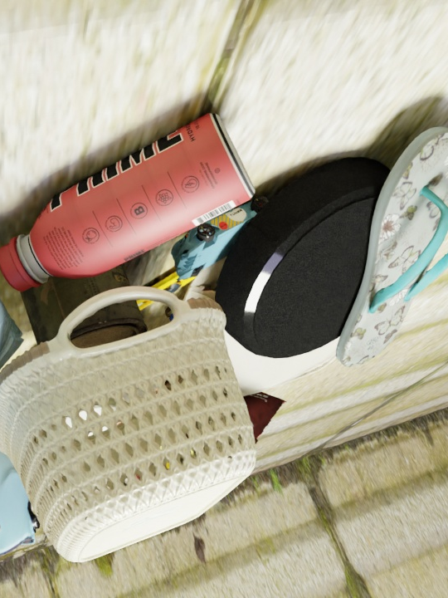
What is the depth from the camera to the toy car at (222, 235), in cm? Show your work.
Edges: (174, 262), (267, 201)
Physical size across the line of sight ≈ 9.4 cm
Size in pixels = sqrt((267 - 174)^2 + (262 - 201)^2) = 111 px
Focal length ≈ 760 px
Depth = focal length * physical size / size in pixels = 760 * 9.4 / 111 = 64.4 cm
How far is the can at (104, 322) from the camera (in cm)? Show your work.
Edges: (31, 327), (137, 302)
Physical size across the line of sight ≈ 8.9 cm
Size in pixels = sqrt((137 - 31)^2 + (327 - 302)^2) = 109 px
Depth = focal length * physical size / size in pixels = 760 * 8.9 / 109 = 62.1 cm
